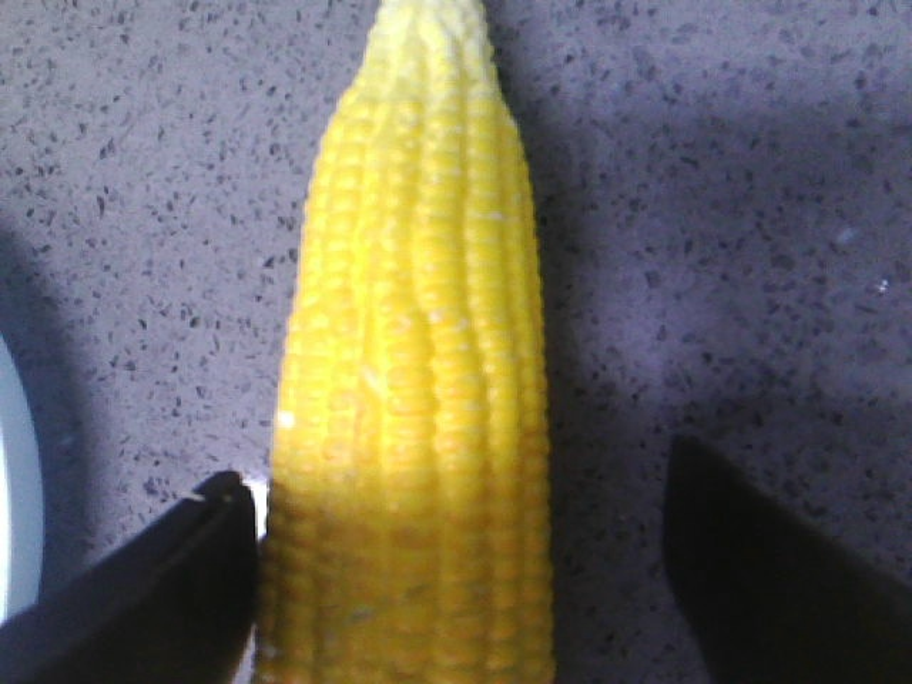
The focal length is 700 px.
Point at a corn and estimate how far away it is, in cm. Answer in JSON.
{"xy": [406, 569], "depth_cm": 10.2}
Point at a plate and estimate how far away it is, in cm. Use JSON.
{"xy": [20, 469], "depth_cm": 15.3}
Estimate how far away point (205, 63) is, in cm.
16.7
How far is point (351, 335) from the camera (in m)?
0.11
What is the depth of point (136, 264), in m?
0.17
